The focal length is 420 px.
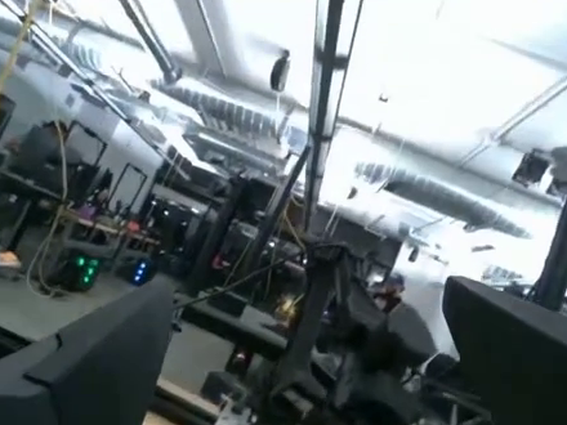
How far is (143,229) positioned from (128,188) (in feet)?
1.765

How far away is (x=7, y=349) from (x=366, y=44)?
3427mm

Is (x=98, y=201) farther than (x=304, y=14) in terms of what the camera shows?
Yes

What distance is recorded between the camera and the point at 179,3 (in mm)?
3727

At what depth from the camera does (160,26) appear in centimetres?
413.2

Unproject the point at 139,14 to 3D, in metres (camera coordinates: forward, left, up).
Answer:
(3.967, 1.387, 1.903)

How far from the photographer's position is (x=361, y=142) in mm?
4556

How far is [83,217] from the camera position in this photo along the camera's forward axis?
14.770 feet

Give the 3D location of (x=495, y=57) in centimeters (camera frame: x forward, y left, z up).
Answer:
(303.4, -150.9, 110.8)

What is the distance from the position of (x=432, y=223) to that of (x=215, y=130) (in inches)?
111.12

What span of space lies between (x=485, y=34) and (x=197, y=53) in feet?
9.008

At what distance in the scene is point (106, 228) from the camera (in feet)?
15.456

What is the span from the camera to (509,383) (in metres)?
0.083

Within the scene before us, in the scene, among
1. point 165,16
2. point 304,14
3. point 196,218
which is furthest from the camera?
point 196,218

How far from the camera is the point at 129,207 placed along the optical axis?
4969 millimetres

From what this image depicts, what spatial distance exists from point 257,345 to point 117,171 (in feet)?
14.372

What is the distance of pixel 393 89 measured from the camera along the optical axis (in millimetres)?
3735

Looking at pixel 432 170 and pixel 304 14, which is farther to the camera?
pixel 432 170

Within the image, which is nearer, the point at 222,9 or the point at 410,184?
the point at 222,9

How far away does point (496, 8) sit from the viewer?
8.850 ft

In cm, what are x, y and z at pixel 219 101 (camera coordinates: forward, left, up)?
(473.6, 73.1, 126.4)

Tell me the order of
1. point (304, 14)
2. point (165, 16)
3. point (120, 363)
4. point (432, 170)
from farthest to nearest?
point (432, 170)
point (165, 16)
point (304, 14)
point (120, 363)

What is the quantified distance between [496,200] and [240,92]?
9.770 feet
